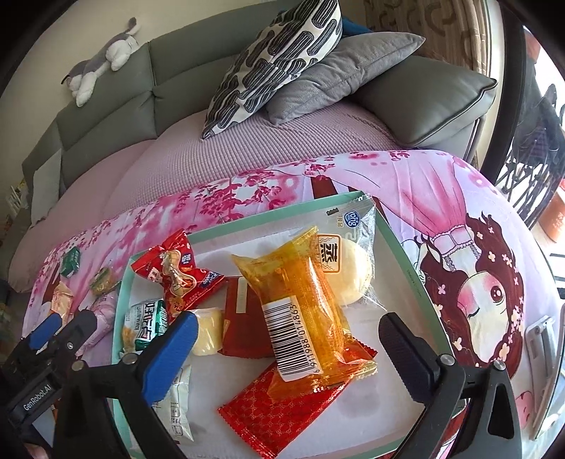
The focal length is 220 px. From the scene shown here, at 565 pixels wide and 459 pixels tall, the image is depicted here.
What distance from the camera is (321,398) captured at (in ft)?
0.425

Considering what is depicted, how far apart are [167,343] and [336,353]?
3.67 inches

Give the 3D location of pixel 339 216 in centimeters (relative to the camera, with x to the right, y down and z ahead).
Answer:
(4.3, -2.6, 17.3)

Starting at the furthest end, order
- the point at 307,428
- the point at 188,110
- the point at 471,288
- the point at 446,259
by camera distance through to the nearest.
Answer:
1. the point at 188,110
2. the point at 446,259
3. the point at 471,288
4. the point at 307,428

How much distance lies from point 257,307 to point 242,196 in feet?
0.570

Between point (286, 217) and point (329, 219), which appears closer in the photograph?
point (329, 219)

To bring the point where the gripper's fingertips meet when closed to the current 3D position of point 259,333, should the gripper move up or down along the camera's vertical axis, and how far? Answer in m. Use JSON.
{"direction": "down", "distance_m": 0.026}

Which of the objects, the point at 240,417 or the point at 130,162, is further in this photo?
the point at 130,162

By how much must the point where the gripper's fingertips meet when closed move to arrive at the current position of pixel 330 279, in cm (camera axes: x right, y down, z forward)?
(3.0, -1.5, 2.4)

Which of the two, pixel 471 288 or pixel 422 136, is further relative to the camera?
pixel 422 136

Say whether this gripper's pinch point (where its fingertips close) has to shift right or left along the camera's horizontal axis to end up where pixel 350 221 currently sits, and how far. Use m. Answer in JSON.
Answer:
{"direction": "right", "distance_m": 0.049}

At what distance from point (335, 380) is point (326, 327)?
0.038 m

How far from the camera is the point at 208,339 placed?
15.6 centimetres

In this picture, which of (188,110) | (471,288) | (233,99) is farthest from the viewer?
(188,110)

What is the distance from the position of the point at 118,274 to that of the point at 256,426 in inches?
10.95

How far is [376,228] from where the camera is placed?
8.11 inches

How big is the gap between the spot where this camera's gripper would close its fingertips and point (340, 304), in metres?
0.046

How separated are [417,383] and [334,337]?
0.205ft

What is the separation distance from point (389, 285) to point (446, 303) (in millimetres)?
64

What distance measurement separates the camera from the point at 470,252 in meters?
0.180

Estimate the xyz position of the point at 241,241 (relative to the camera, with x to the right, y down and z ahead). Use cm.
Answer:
(-5.0, -0.9, 24.0)

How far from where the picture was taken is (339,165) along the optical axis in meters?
0.295

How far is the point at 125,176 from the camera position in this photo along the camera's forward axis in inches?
18.43

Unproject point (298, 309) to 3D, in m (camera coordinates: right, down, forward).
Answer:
(0.007, 0.034, 0.121)

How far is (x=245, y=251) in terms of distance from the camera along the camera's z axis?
0.234 m

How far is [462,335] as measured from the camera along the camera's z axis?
0.448 ft

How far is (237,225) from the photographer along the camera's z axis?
22.6 centimetres
